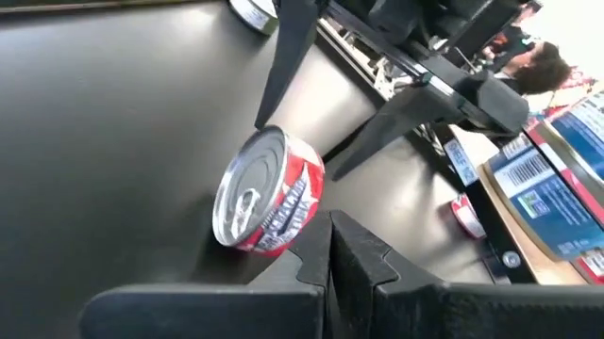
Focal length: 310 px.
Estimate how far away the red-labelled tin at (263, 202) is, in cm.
17.7
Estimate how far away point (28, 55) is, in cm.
20.0
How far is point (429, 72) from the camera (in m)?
0.163
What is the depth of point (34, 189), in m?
0.160
